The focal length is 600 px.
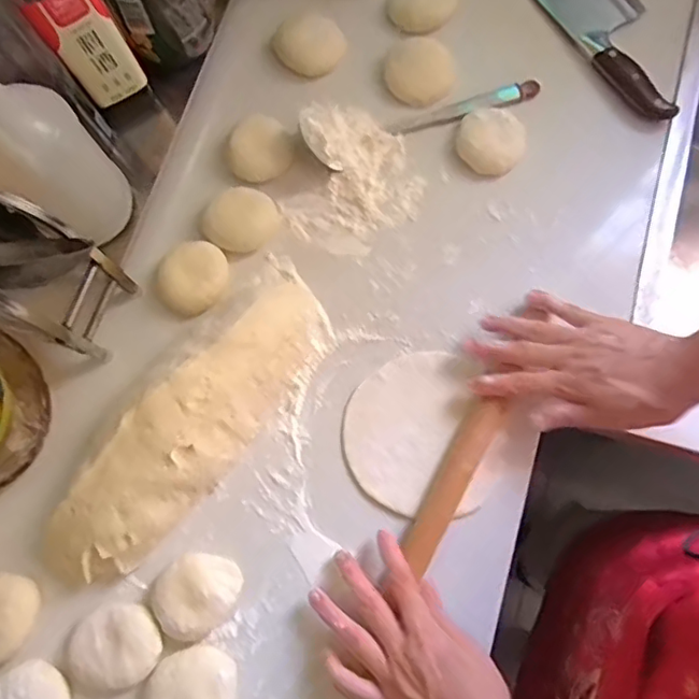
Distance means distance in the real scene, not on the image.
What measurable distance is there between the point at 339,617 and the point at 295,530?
0.273 feet

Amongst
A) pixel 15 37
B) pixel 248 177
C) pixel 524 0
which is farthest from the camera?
pixel 524 0

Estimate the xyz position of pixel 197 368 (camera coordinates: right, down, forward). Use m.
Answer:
(-0.128, 0.016, 0.504)

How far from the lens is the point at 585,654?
521 mm

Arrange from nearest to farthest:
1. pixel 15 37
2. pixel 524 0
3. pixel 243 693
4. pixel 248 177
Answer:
1. pixel 15 37
2. pixel 243 693
3. pixel 248 177
4. pixel 524 0

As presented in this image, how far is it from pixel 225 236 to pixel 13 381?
22.8 centimetres

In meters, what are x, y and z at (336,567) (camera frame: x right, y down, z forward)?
(-0.011, 0.183, 0.504)

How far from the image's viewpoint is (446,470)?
53.3 cm

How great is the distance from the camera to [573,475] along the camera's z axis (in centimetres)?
117.5

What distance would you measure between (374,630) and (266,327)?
26.5cm

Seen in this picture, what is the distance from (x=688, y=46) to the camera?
2.041 ft

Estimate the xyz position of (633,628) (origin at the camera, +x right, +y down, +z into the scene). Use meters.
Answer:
(0.206, 0.202, 0.434)

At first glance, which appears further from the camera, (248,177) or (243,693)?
(248,177)

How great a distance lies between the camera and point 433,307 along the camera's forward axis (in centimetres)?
57.2

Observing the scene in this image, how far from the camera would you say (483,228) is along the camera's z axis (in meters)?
0.587

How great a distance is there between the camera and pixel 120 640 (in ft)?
1.645

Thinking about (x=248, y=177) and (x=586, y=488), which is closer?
(x=248, y=177)

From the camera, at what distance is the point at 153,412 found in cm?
49.4

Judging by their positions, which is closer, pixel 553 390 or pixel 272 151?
pixel 553 390

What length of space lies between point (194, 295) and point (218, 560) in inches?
9.52

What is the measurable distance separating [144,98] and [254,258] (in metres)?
0.199

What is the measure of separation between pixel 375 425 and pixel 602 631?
0.258m

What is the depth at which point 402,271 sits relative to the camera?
581 mm
